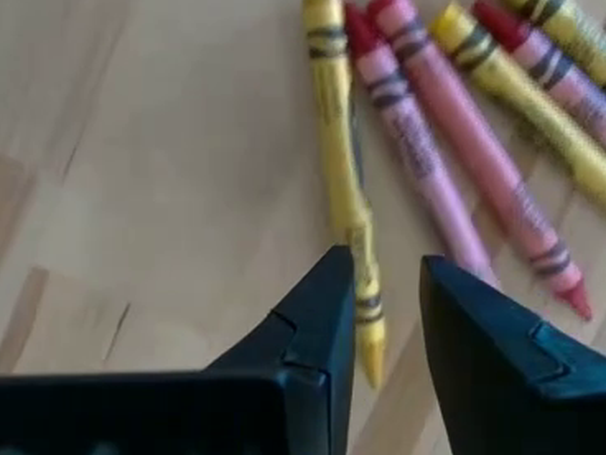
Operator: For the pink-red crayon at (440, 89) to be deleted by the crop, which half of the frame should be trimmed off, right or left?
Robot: Right.
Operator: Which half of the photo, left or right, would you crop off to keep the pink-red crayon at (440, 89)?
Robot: Left.
